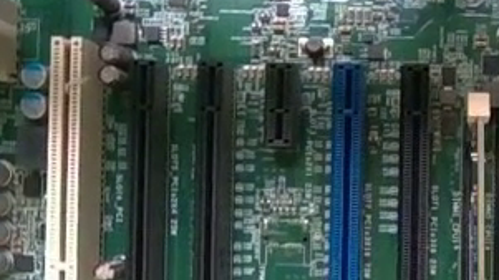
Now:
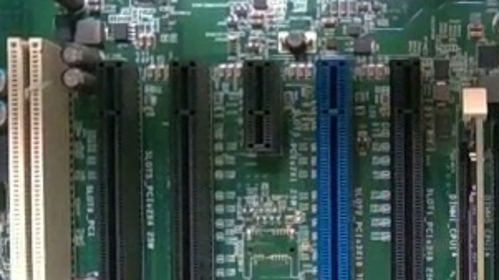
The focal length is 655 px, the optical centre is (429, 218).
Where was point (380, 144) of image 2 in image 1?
[390, 144]
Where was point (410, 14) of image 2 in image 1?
[420, 24]
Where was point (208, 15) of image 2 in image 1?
[234, 21]
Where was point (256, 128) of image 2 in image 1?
[276, 125]
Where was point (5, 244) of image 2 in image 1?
[39, 227]
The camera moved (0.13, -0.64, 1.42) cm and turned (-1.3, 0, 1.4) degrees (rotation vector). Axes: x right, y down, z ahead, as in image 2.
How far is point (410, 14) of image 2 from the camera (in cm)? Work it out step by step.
Match in image 1: (420, 24)
Lens distortion: small
Corrected for the turn = (420, 24) rotated by (1.3, 0, -1.4) degrees = (415, 8)
Shift in y = 8 - 14 = -6 px, too small to triangulate
Estimated depth ~ 19.0 cm
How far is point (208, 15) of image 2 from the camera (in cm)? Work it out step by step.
Match in image 1: (234, 21)
Lens distortion: small
Corrected for the turn = (234, 21) rotated by (1.3, 0, -1.4) degrees = (228, 10)
Shift in x = 228 - 208 = 20 px
Pixels from centre = 228 - 429 = -201 px
Depth = (focal length * move right - pixels from centre * move ahead) / shift = (655 * 0.13 - (-201) * 1.42) / 20 = (85.15 - (-285.42)) / 20 = 370.57 / 20 = 18.5 cm
